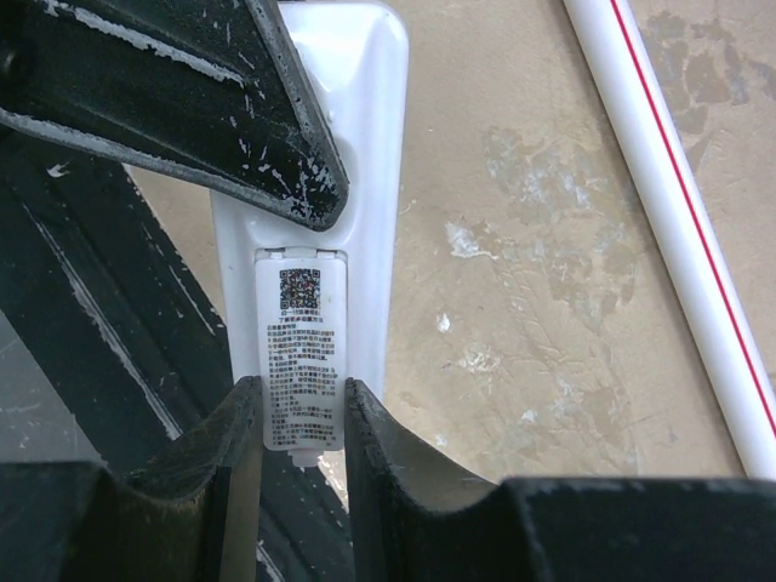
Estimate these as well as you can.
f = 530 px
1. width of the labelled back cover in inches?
0.9
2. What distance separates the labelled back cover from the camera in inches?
5.5
